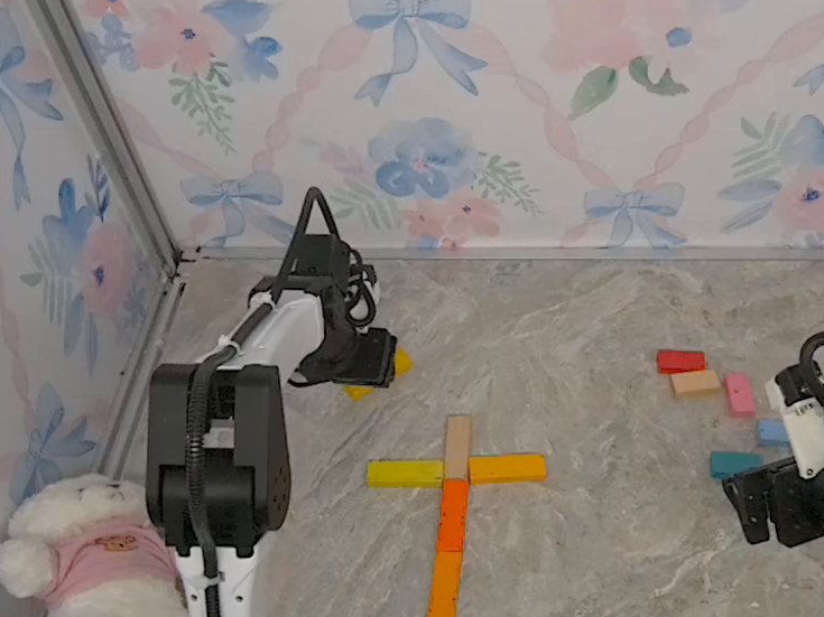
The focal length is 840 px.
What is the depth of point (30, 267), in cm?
94.2
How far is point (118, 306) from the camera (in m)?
1.150
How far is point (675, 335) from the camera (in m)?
1.134
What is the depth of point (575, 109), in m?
1.081
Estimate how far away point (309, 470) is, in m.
1.001
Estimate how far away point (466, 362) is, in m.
1.108
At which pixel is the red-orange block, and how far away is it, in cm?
(452, 512), 96.7 cm
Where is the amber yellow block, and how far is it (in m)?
(481, 470), 0.989 m
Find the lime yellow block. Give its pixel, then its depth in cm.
(376, 474), 98.3 cm
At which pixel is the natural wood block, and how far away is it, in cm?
(457, 438), 101.7 cm
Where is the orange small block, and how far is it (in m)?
(444, 601), 0.896 m
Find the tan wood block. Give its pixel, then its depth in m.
(687, 383), 1.070 m
